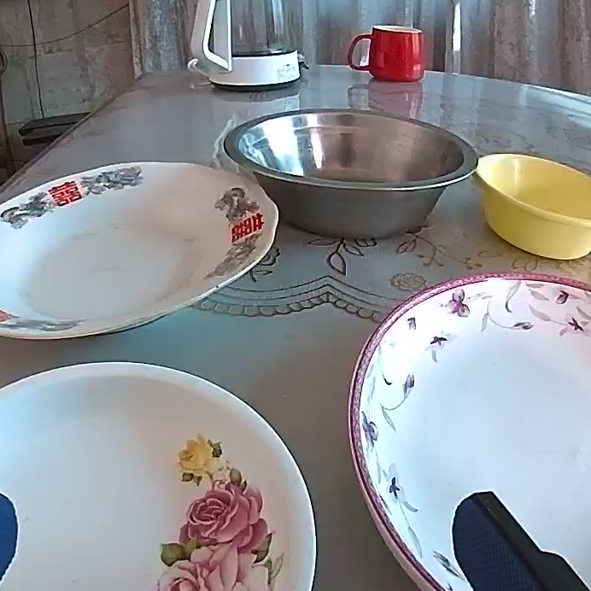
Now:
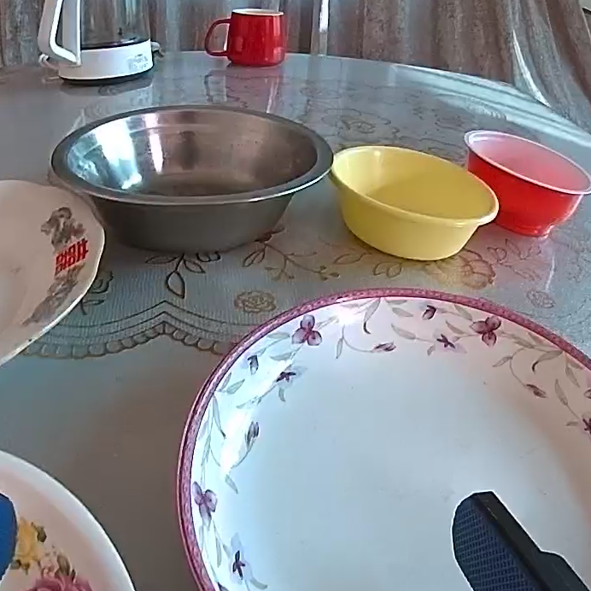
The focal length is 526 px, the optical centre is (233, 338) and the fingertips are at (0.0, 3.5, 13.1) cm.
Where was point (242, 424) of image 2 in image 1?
[401, 375]
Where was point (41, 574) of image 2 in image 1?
[212, 486]
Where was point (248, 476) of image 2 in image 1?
[405, 419]
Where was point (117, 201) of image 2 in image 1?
[290, 183]
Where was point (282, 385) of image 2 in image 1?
[435, 348]
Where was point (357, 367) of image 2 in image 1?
[499, 340]
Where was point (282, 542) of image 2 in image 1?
[433, 476]
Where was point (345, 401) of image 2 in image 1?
[490, 367]
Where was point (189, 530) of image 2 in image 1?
[358, 450]
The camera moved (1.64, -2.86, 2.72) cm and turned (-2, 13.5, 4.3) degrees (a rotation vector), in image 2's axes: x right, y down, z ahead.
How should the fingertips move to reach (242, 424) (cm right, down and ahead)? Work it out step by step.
Match in image 1: (401, 375)
Lens distortion: small
Corrected for the turn = (401, 375) rotated by (2, -13.5, -4.3) degrees = (273, 348)
Disparity in y = 348 - 424 = -76 px
Pixels from centre = 348 - 338 = 10 px
Depth = (focal length * move down - pixels from centre * move ahead) / disparity = (526 * (-2.86) - 10 * 2.72) / (-76) = (-1504.36 - 27.2) / (-76) = -1531.56 / (-76) = 20.2 cm
Right of the camera = (x - centre x) * depth / focal length = (242 - 233) * 20.2 / 526 = 0.3 cm
Down from the camera = (y - centre y) * depth / focal length = (424 - 338) * 20.2 / 526 = 3.3 cm
Offset = (right, down, depth) - fingertips = (0.3, 3.3, 20.2) - (0.0, 3.5, 13.1) = (0.3, -0.2, 7.1) cm
Between the fingers? no
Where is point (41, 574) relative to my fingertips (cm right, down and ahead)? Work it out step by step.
Match in image 1: (212, 486)
Lens distortion: too large to triangulate
Depth by eye ~ 15.0 cm
Right of the camera ~ -6.2 cm
Down from the camera ~ 7.6 cm
Offset = (right, down, depth) - fingertips = (-6.2, 7.6, 15.0) - (0.0, 3.5, 13.1) = (-6.2, 4.1, 1.9) cm
Between the fingers? no
